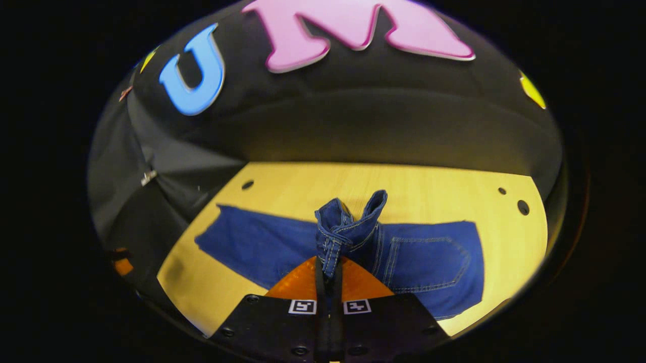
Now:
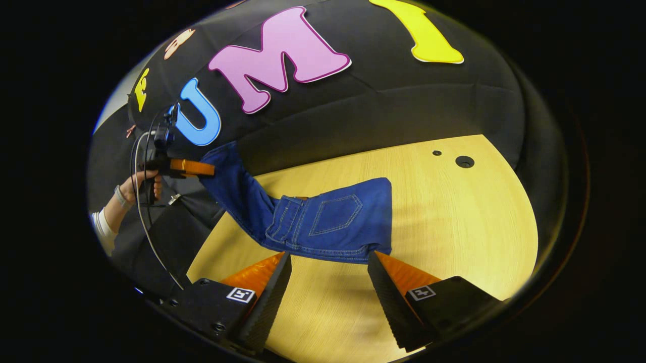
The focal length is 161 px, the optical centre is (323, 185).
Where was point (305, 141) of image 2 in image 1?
[352, 135]
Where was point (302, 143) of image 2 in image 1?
[346, 137]
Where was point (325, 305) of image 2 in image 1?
out of view
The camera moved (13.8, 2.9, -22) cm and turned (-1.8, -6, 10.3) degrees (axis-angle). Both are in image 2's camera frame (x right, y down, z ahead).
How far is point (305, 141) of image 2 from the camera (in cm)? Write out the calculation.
In image 1: (352, 135)
Lens distortion: too large to triangulate
Depth by eye: about 54.1 cm
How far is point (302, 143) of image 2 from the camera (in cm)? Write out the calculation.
In image 1: (346, 137)
Lens distortion: too large to triangulate
Depth by eye: about 55.0 cm
